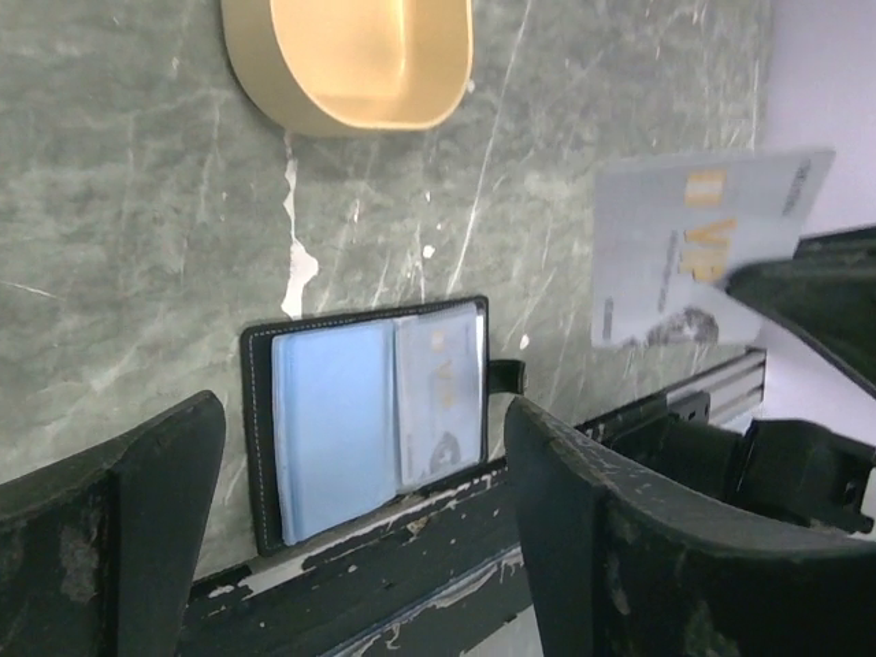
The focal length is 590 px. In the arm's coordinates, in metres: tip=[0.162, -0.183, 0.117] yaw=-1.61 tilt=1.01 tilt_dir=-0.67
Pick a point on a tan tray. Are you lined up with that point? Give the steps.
Tan tray: pixel (352, 67)
Going straight down, the gripper lands at: (176, 346)
Error right in the picture ≈ 0.082 m
Error up in the picture ≈ 0.119 m
Picture right, in the arm's axes = (cos(yaw), sin(yaw)) = (cos(-1.61), sin(-1.61)) = (-0.039, -0.999)
Picture up, in the arm's axes = (-sin(yaw), cos(yaw)) = (0.999, -0.039)
Move = error right × picture right + error up × picture up = 0.082 × (-0.039, -0.999) + 0.119 × (0.999, -0.039) = (0.116, -0.087) m
Target = tip + move = (0.162, -0.183) + (0.116, -0.087) = (0.278, -0.270) m
Length of the move = √(0.116² + (-0.087)²) = 0.145 m
Lined up (within 0.02 m)? 0.145 ≥ 0.02, so no
